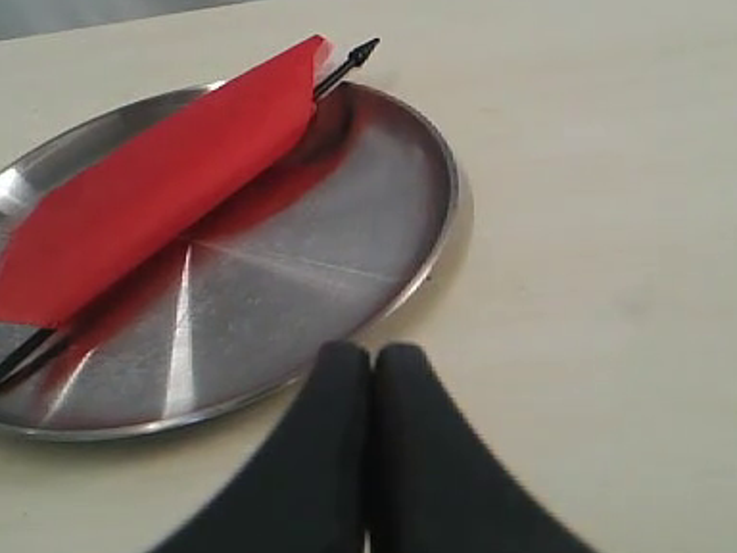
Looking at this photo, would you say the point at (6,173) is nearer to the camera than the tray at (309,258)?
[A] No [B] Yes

A

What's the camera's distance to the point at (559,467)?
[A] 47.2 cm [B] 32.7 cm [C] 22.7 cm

B

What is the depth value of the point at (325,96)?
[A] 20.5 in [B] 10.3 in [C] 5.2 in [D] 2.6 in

A

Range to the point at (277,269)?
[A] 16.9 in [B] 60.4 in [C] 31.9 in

A

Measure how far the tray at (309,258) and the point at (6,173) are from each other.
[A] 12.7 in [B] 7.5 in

B

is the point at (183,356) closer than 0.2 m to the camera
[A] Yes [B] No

B

